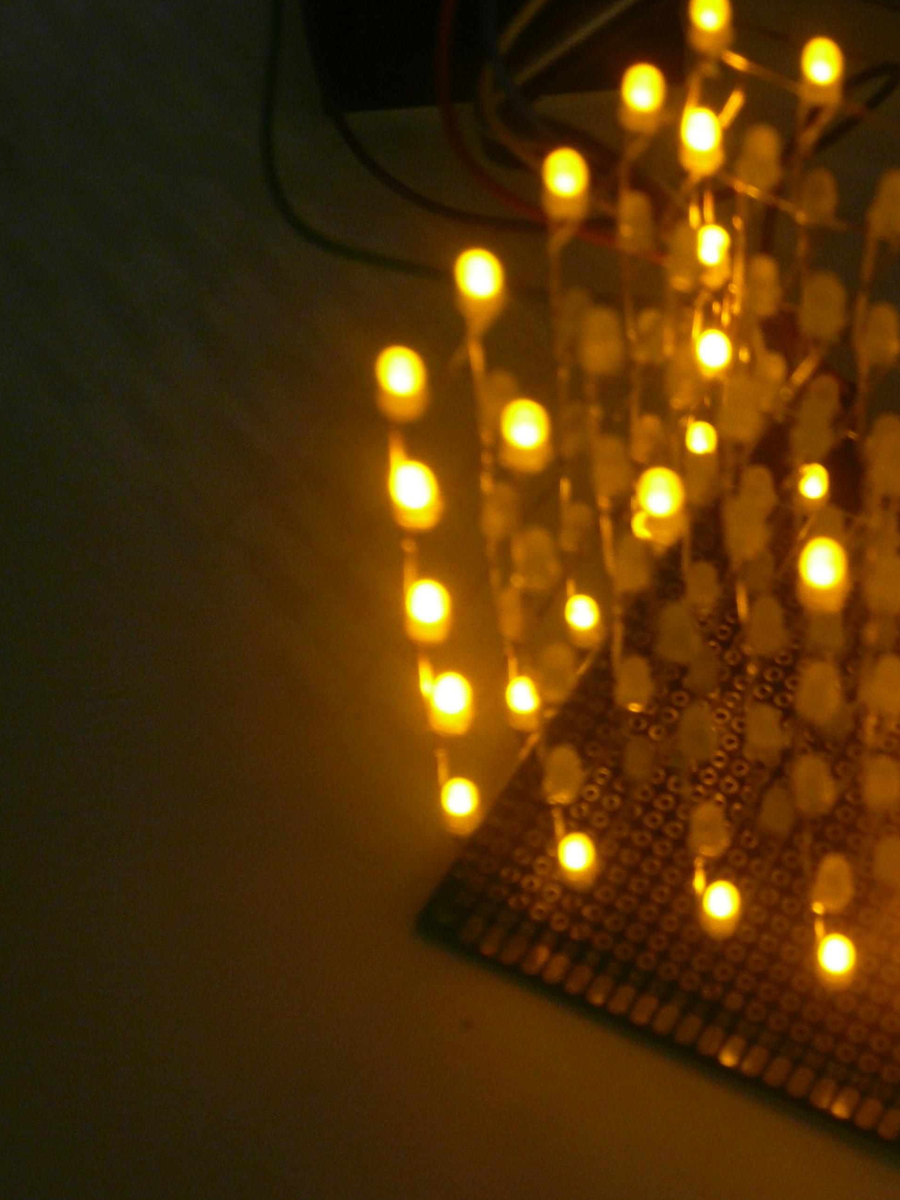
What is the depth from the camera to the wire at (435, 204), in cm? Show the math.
Opposite edges: (327, 111), (530, 230)
Real size across the view ≈ 2.9 cm
Size in the image = √((530 − 327)² + (230 − 111)²) = 235 px
Focal length ≈ 2960 px
Depth = focal length × real size ÷ size in the image = 2960 × 2.9 ÷ 235 = 36.5 cm
